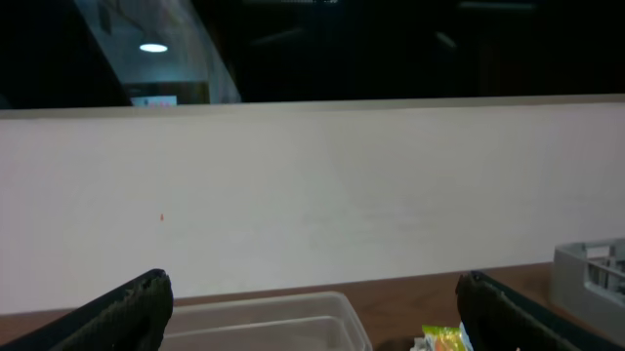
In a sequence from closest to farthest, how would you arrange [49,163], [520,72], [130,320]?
[130,320] → [49,163] → [520,72]

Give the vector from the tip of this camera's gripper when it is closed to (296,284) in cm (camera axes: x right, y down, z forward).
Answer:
(-3.8, 19.2, 56.6)

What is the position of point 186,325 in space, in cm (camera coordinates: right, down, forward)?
(-16.5, 19.0, 40.2)

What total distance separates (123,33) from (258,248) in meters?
0.487

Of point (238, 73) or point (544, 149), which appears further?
point (544, 149)

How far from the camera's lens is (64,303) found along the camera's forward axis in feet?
1.992

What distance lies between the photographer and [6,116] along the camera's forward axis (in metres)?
0.569

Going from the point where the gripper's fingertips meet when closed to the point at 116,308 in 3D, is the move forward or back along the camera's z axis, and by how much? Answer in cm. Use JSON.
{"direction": "back", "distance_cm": 2.0}

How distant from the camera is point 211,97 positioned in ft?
2.059

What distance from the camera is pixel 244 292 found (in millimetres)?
648

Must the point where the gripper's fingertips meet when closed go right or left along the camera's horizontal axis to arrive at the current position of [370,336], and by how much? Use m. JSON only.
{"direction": "right", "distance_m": 0.089}

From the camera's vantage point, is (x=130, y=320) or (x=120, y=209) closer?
(x=130, y=320)

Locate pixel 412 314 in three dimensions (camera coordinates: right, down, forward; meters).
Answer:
(0.170, 0.242, 0.551)

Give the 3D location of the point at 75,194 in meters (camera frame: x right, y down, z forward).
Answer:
(-0.446, 0.034, 0.585)

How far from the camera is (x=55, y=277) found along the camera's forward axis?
598mm

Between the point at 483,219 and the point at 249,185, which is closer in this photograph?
the point at 249,185

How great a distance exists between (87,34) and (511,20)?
85.8cm

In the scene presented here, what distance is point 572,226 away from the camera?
735 millimetres

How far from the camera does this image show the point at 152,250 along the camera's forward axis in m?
0.615

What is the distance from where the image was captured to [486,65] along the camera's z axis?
2.245ft

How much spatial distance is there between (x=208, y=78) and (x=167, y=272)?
39.3 centimetres

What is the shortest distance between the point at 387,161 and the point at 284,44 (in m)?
0.314

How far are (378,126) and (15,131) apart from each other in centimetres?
67.0

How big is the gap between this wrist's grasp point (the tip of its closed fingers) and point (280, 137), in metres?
0.542

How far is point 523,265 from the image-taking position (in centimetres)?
72.2

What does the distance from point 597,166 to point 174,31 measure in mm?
962

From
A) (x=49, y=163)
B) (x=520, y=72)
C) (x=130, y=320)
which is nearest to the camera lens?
(x=130, y=320)
